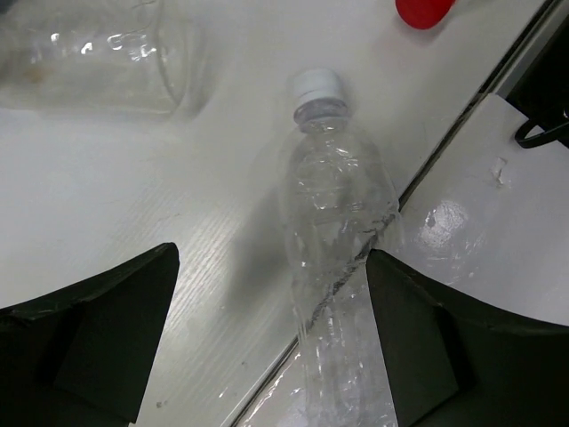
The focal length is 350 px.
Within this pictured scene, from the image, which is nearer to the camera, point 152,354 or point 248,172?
point 152,354

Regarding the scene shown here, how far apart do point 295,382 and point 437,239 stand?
130mm

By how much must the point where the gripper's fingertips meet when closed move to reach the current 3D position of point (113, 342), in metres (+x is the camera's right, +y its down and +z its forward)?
(-0.042, 0.018, -0.053)

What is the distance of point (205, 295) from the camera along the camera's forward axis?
0.229 meters

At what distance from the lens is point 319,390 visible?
0.721 ft

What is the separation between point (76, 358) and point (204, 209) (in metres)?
0.156

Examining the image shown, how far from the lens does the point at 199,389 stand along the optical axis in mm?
225

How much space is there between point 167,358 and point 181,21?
0.227 meters

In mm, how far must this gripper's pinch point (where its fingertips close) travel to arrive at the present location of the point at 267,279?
83

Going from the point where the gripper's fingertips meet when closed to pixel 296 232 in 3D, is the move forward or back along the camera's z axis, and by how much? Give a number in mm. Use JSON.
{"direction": "forward", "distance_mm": 81}

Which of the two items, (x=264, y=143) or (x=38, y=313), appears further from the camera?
(x=264, y=143)

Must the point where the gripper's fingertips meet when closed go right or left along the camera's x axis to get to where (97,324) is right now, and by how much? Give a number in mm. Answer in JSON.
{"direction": "left", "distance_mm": 42}

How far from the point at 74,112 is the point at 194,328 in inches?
6.57

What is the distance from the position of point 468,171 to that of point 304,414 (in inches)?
7.44

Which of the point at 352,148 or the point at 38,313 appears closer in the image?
the point at 38,313

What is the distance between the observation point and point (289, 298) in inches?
8.99

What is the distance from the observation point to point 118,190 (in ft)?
0.762

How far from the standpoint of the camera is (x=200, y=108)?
0.235 meters

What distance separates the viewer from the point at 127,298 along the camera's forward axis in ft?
0.345

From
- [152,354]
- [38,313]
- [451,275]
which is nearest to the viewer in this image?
[38,313]

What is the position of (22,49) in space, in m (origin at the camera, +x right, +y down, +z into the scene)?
(-0.180, -0.115, 0.237)

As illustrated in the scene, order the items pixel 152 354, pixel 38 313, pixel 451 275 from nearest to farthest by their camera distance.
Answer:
pixel 38 313 < pixel 152 354 < pixel 451 275

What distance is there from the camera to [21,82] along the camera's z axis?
0.236 metres

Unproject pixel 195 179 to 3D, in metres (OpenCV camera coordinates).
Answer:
(-0.060, -0.025, 0.233)

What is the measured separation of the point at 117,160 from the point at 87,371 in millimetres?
179

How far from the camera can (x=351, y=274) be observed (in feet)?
0.746

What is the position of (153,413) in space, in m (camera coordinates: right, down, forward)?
(-0.085, 0.128, 0.225)
